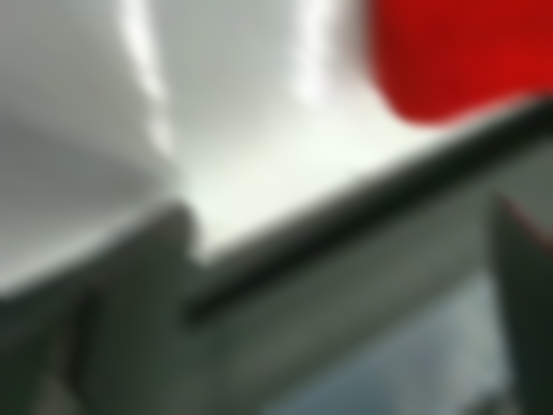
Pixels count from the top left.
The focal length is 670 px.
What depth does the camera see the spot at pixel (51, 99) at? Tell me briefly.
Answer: The depth of the spot at pixel (51, 99) is 11.8 centimetres.
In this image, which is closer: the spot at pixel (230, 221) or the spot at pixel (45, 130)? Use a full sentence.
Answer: Between the spot at pixel (230, 221) and the spot at pixel (45, 130), the one closer to the camera is the spot at pixel (45, 130).
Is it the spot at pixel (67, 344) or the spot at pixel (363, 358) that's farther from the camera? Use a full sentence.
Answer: Of the spot at pixel (67, 344) and the spot at pixel (363, 358), the camera is farther from the spot at pixel (363, 358).
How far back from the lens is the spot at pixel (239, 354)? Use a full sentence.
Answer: The spot at pixel (239, 354) appears at a camera distance of 25.0 centimetres.
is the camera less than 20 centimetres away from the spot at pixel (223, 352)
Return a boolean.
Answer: False
